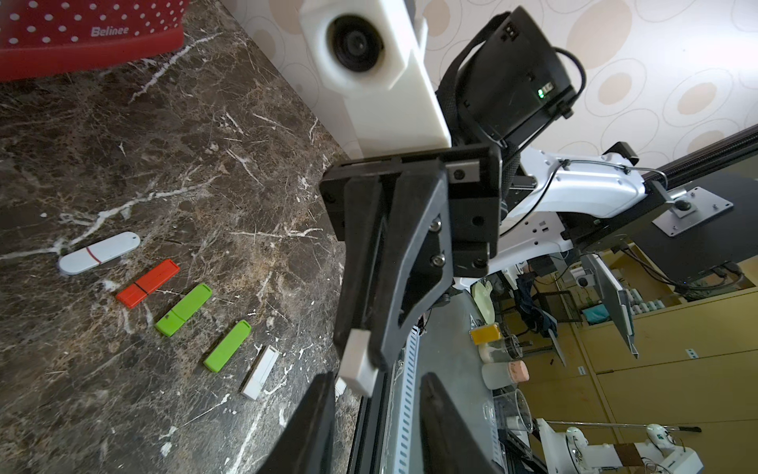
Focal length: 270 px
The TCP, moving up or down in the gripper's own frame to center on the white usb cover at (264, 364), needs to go 187 mm down.
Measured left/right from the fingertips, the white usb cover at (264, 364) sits 135 mm left.
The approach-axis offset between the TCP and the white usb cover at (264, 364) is 161 mm.
